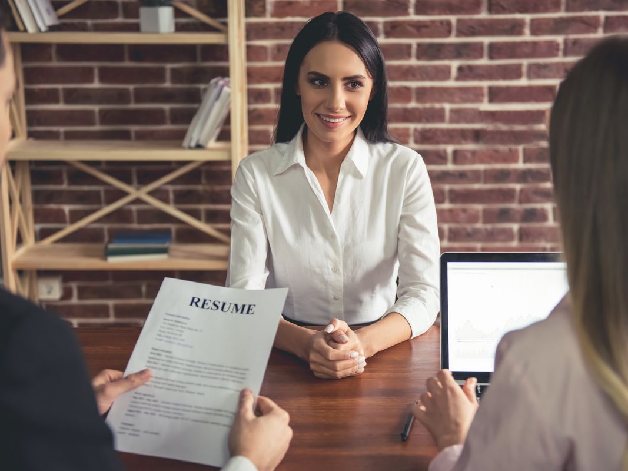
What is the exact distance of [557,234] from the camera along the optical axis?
775 millimetres

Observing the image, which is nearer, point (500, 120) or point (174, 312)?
point (174, 312)

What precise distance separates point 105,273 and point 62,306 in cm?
24

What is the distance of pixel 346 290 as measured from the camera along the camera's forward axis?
1.78 metres

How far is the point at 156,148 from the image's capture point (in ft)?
8.31

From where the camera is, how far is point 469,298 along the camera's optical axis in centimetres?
121

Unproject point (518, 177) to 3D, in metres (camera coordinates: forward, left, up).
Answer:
(2.73, -0.83, 0.23)

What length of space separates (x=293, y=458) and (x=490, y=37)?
2062 millimetres

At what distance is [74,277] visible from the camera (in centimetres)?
287

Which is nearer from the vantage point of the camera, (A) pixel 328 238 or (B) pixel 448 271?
(B) pixel 448 271

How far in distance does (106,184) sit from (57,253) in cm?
34

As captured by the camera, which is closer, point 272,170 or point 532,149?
point 272,170

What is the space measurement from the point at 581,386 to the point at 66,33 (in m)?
2.24

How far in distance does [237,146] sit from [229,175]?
32 centimetres

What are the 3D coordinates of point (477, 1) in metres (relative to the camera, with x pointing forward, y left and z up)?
(2.58, -0.62, 0.89)

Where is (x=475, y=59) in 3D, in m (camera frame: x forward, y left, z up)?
(2.63, -0.63, 0.68)

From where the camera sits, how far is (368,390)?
48.5 inches

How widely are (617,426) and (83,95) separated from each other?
2.46 metres

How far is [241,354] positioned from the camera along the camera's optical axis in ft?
3.52

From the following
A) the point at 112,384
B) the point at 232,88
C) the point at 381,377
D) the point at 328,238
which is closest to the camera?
the point at 112,384

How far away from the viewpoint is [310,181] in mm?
1779

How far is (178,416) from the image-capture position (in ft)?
3.40

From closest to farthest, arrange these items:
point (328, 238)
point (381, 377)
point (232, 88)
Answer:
point (381, 377) → point (328, 238) → point (232, 88)
